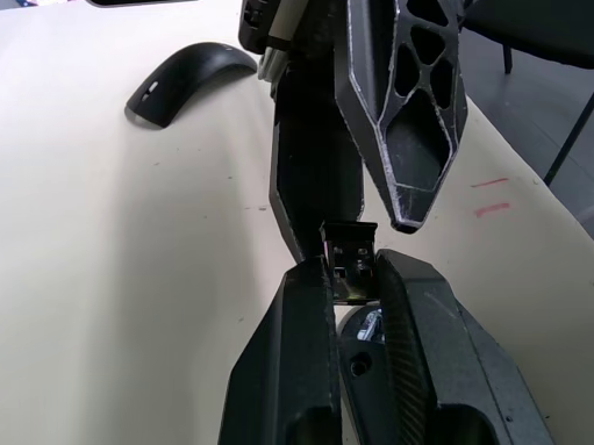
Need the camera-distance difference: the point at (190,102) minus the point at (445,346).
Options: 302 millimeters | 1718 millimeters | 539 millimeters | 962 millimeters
302 millimeters
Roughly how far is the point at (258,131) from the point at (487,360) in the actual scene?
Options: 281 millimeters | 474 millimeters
281 millimeters
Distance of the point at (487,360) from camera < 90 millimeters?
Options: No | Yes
Yes
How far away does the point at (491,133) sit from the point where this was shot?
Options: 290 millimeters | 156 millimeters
290 millimeters
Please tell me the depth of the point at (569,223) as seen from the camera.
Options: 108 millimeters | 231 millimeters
231 millimeters
